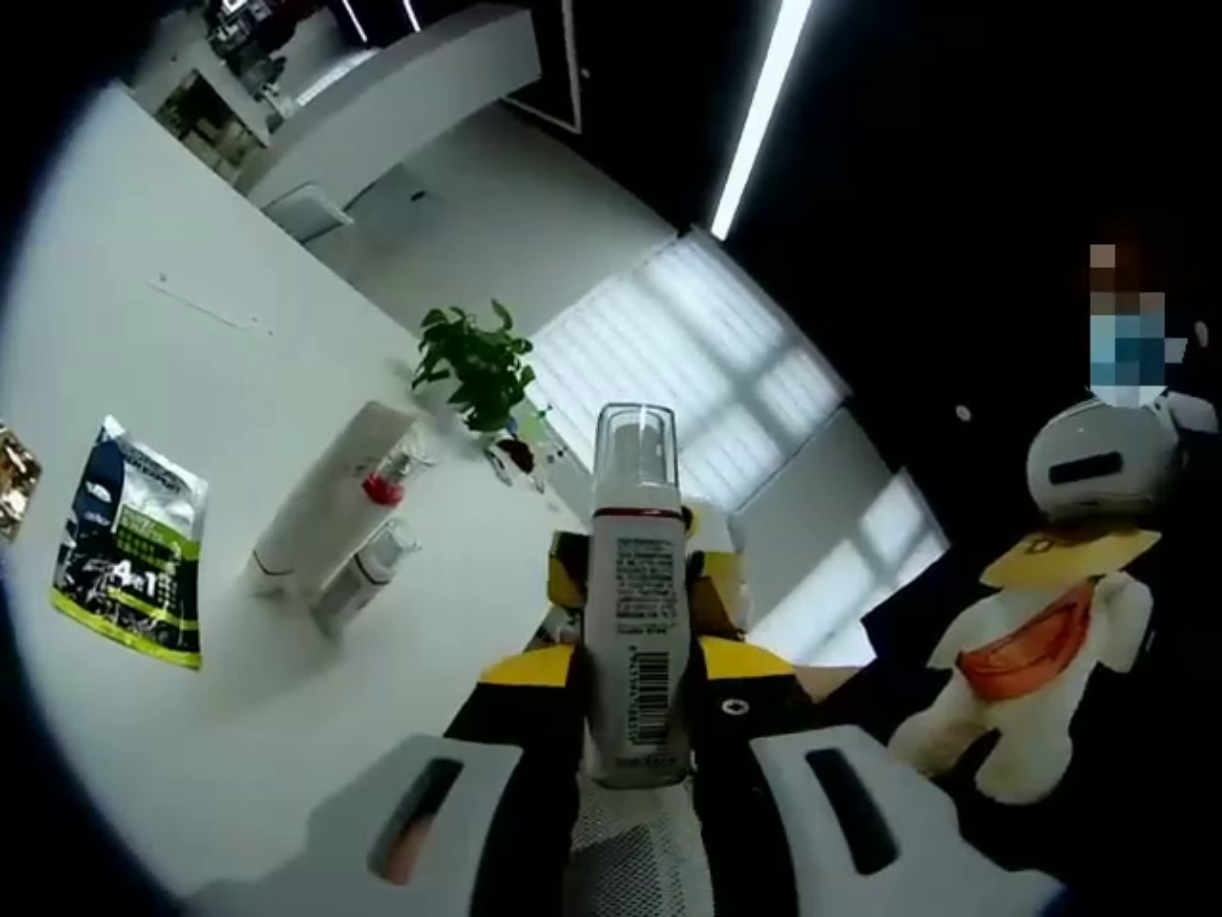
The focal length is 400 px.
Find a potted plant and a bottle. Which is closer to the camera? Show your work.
Potted plant: at (468, 354), depth ≈ 94.6 cm
Bottle: at (638, 621), depth ≈ 10.3 cm
Compare the depths: 10.3 < 94.6
Answer: bottle
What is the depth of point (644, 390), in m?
2.585
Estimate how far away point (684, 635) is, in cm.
10.1
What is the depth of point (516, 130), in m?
2.667
